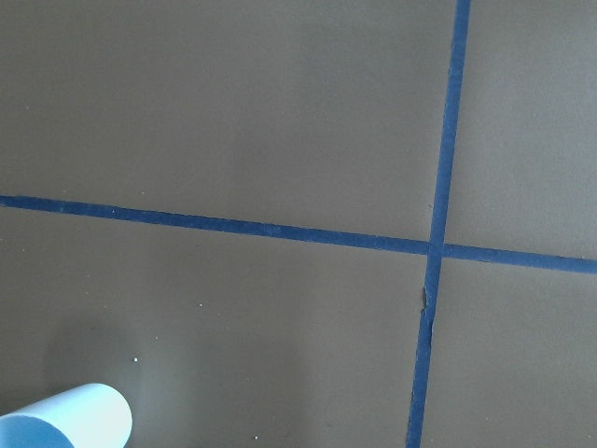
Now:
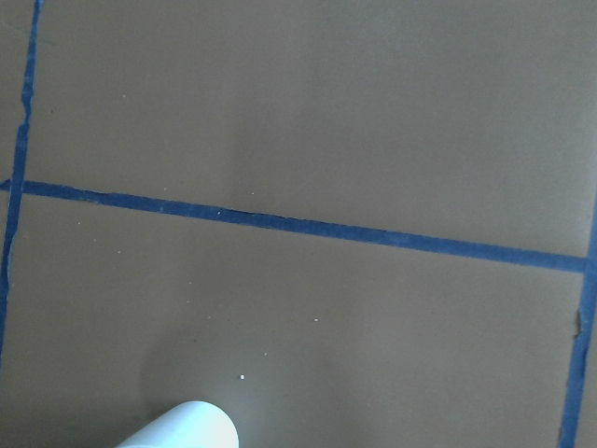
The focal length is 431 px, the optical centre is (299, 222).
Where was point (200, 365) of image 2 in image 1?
[98, 350]
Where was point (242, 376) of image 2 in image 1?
[135, 359]
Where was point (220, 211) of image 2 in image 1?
[114, 209]
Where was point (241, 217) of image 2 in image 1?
[133, 215]
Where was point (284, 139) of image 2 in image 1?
[170, 144]
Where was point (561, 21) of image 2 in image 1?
[401, 39]
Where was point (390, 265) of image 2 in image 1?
[264, 253]
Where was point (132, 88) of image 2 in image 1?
[35, 101]
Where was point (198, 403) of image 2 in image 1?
[95, 385]
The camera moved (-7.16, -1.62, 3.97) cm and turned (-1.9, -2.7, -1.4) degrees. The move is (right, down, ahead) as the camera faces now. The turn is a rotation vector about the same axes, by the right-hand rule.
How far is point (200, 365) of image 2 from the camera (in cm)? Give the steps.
In image 1: (98, 350)
Lens distortion: small
With the camera's turn undone = (98, 350) rotated by (1.9, 2.7, 1.4) degrees = (121, 328)
Parallax in x = 121 − 200 = -79 px
Pixels from centre = 121 − 299 = -178 px
Depth = (focal length × move right − pixels from centre × move ahead) / parallax = (431 × (-7.16) − (-178) × 3.97) / (-79) = (-3085.96 − (-706.66)) / (-79) = -2379.3 / (-79) = 30.1 cm
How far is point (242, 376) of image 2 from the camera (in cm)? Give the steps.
In image 1: (135, 359)
Lens distortion: small
With the camera's turn undone = (135, 359) rotated by (1.9, 2.7, 1.4) degrees = (156, 338)
Parallax in x = 156 − 242 = -86 px
Pixels from centre = 156 − 299 = -143 px
Depth = (focal length × move right − pixels from centre × move ahead) / parallax = (431 × (-7.16) − (-143) × 3.97) / (-86) = (-3085.96 − (-567.71)) / (-86) = -2518.25 / (-86) = 29.3 cm
